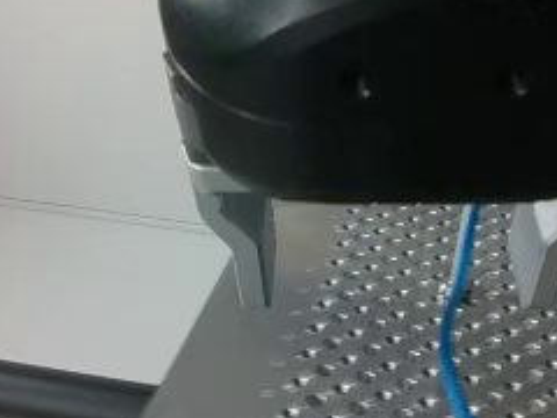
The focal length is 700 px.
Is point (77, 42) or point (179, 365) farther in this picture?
point (77, 42)

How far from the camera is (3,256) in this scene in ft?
5.279

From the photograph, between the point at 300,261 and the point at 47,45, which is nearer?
the point at 300,261

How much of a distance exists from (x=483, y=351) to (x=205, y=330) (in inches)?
5.60

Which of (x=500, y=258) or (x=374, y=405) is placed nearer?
(x=374, y=405)

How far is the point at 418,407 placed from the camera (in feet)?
1.036

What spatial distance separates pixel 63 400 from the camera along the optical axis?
36.2 centimetres

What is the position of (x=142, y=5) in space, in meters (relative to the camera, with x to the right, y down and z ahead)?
(-0.256, -0.386, 1.407)

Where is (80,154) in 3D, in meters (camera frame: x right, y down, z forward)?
(-0.440, -0.120, 1.635)

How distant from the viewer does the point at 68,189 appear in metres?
1.698

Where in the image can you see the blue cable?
[446,363]

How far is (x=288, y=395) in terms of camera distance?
32.3 cm

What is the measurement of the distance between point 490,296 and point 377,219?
9.6 cm

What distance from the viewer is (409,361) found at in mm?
342

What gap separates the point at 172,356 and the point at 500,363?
3.547 ft

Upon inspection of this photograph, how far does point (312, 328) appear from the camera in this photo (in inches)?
14.38

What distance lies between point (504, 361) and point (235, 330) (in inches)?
5.40

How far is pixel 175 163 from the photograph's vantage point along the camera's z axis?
1587 mm
